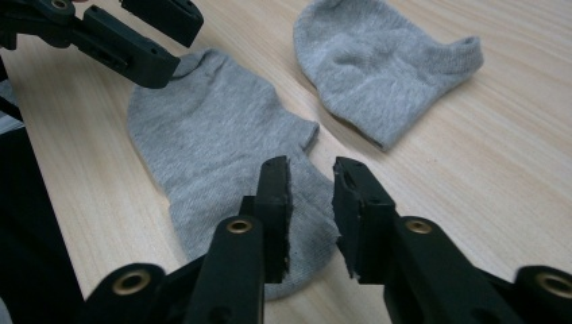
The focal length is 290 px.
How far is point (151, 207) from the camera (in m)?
0.144
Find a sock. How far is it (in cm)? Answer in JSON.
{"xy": [211, 124], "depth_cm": 16.3}
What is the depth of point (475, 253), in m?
0.120
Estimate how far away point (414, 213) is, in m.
0.131
